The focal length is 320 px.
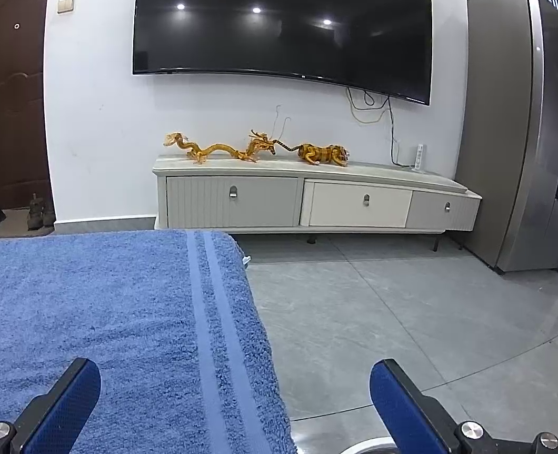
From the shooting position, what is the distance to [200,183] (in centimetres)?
129.3

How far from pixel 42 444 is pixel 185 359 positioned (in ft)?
0.72

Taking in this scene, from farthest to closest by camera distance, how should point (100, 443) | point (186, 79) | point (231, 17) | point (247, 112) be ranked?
point (247, 112) → point (186, 79) → point (231, 17) → point (100, 443)

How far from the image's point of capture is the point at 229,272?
0.41 meters

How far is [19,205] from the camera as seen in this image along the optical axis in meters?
1.85

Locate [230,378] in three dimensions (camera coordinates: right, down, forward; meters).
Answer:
(-0.038, 0.125, 0.247)

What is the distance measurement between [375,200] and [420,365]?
0.85 meters

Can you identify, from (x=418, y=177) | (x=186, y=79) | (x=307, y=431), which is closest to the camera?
(x=307, y=431)

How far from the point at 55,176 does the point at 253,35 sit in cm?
120.6

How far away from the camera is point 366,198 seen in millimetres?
1532

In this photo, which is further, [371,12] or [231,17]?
[371,12]

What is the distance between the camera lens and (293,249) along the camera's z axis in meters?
1.58

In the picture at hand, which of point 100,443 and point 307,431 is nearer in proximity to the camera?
point 100,443

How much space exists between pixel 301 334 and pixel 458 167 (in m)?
1.66

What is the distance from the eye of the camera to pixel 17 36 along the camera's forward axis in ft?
4.63

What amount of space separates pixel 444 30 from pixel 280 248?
172.8 centimetres

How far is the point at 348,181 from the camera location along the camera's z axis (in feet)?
4.84

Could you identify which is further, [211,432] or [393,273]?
[393,273]

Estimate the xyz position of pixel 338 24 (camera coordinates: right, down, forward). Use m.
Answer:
(0.327, -1.023, 1.387)

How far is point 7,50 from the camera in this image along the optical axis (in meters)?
1.42

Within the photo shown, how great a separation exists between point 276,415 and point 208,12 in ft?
5.03

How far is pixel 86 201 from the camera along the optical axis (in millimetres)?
1462

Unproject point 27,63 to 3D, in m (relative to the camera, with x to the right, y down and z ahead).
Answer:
(-1.643, -1.221, 1.521)
